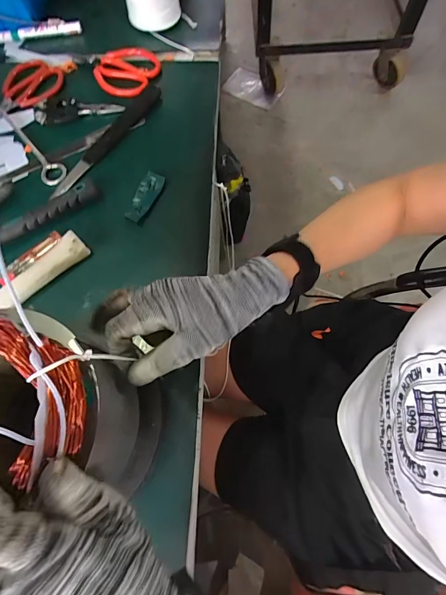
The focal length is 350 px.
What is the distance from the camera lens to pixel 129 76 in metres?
0.511

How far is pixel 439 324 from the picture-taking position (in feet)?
0.809

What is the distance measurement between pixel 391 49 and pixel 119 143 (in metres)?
1.395

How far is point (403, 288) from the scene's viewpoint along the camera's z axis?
0.562 m

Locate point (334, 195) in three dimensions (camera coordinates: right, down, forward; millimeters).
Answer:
(432, -396, 1304)

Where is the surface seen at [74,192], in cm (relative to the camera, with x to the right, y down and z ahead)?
(-18.8, -13.4, 43.4)

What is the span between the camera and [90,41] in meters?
0.560

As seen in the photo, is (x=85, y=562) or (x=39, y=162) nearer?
(x=85, y=562)

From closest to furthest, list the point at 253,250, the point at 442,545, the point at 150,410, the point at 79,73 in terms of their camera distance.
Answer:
1. the point at 442,545
2. the point at 150,410
3. the point at 79,73
4. the point at 253,250

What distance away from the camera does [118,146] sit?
485mm

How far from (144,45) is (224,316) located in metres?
0.505

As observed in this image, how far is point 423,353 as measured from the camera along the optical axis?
249 millimetres

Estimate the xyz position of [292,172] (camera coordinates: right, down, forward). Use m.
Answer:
(0.253, -0.454, 1.222)

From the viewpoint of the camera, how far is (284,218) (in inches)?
48.97

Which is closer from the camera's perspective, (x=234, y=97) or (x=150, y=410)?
(x=150, y=410)

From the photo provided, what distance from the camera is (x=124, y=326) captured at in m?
0.265

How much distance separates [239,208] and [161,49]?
2.229ft

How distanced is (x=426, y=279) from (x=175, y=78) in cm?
48.9

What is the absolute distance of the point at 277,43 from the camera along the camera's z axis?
1272 mm

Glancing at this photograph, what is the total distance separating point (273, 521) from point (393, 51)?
1.647m

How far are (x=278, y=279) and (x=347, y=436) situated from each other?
227 mm

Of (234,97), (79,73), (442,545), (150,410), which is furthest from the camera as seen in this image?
(234,97)

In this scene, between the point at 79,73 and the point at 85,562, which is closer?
the point at 85,562
